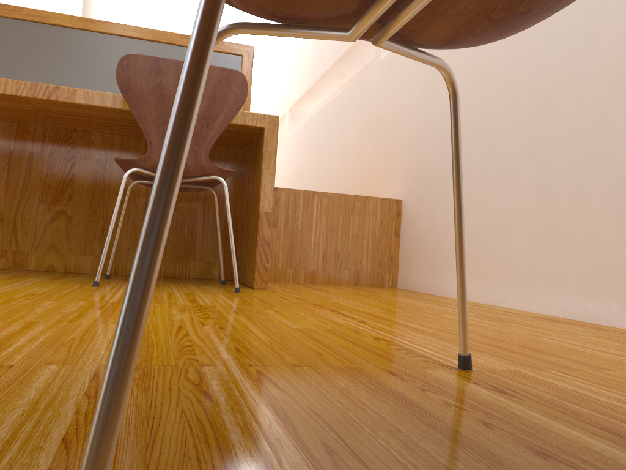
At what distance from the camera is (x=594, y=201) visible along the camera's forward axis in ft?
4.68

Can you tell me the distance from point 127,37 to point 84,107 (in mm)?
624

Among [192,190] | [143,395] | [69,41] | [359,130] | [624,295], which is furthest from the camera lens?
[359,130]

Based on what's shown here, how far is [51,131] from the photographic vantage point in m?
2.10

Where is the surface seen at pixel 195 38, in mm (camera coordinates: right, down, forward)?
(-57, -95, 262)

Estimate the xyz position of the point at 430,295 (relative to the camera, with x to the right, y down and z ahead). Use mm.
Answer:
(467, 239, 2152)

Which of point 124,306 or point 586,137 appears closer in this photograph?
point 124,306

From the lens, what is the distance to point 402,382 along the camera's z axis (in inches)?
23.1

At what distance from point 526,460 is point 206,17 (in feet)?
1.13

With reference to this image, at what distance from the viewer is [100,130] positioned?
6.86 feet

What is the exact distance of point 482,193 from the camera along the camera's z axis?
1.93 metres

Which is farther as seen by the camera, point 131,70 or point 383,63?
point 383,63

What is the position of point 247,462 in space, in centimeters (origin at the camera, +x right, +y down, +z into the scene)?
(-4, 14, 34)

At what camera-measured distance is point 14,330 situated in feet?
2.46

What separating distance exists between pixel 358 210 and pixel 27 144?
1.39 metres

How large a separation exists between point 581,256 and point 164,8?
22.8 ft

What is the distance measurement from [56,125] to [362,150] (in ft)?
5.39

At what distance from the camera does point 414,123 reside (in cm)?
249

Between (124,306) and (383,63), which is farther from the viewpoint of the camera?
(383,63)

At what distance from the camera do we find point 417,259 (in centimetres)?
236

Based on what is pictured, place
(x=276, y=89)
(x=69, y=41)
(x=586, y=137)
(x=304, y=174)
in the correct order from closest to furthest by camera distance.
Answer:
(x=586, y=137) < (x=69, y=41) < (x=304, y=174) < (x=276, y=89)

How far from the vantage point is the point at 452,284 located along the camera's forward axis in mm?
2076

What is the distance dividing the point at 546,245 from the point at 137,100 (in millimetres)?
1278
